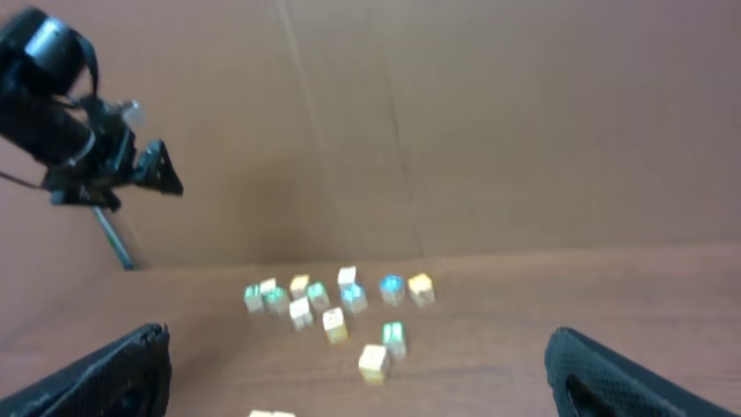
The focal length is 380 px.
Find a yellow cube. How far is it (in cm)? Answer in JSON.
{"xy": [374, 363], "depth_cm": 48.6}
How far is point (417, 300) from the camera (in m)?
0.60
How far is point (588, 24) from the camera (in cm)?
49.7
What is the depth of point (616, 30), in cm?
49.2
